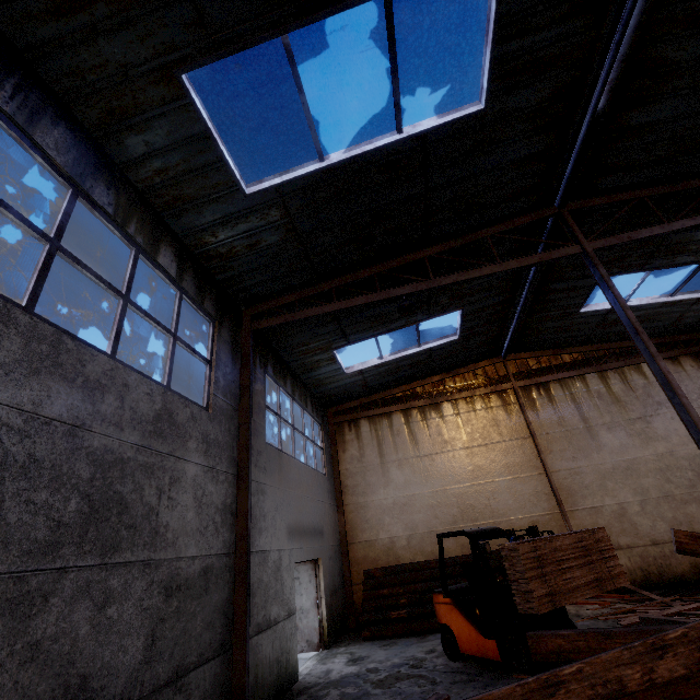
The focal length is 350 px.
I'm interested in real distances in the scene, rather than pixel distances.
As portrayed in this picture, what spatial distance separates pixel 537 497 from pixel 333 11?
14456mm

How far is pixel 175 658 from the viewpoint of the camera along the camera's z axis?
4.46m

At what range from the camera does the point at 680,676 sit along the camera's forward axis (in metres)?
2.61

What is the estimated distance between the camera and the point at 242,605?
231 inches

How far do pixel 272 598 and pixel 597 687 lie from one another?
20.8ft

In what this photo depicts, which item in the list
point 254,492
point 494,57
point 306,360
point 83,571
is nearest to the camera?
point 83,571

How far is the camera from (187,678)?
4.58 meters

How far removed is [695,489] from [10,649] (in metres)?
17.1

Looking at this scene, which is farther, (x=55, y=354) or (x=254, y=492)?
(x=254, y=492)

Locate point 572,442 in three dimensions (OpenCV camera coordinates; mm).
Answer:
(8411, 3493, 13227)

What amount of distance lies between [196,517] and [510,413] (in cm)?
1246

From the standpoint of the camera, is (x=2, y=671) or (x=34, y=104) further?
(x=34, y=104)

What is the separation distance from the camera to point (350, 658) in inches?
337

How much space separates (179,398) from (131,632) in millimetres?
2974

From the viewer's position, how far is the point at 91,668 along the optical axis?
3430 mm

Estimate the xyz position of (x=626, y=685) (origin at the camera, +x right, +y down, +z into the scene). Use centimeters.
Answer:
(206, 250, 261)

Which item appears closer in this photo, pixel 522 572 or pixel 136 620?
pixel 136 620

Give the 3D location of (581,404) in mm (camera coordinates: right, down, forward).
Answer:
(9103, 2131, 13773)

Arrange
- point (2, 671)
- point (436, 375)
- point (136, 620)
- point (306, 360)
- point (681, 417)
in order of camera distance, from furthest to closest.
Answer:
1. point (436, 375)
2. point (306, 360)
3. point (681, 417)
4. point (136, 620)
5. point (2, 671)

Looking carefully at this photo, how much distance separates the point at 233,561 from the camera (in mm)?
6160

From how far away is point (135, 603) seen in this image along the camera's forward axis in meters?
4.06

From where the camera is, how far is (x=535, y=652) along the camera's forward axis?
3.58 metres

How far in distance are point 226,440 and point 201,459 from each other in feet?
3.07
